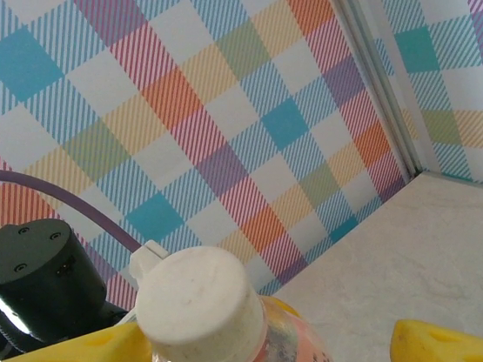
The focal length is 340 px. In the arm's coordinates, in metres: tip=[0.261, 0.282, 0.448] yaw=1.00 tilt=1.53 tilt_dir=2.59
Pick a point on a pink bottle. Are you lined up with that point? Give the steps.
Pink bottle: pixel (240, 330)
Where the gripper would land if lowered straight down: below the picture
Gap right in the picture ≈ -0.002 m
Gap up in the picture ≈ -0.004 m
Picture right, in the arm's axes = (cos(yaw), sin(yaw)) = (cos(1.00), sin(1.00)) = (0.540, 0.841)
Picture up, in the arm's axes = (-sin(yaw), cos(yaw)) = (-0.841, 0.540)
Move = gap right * picture right + gap up * picture up = -0.002 * (0.540, 0.841) + (-0.004) * (-0.841, 0.540) = (0.002, -0.004) m
Target = tip + move = (0.261, 0.282) + (0.002, -0.004) = (0.263, 0.278) m
Distance to move = sqrt(0.002^2 + (-0.004)^2) = 0.004 m
Lined up (within 0.02 m)? 0.004 < 0.02, so yes
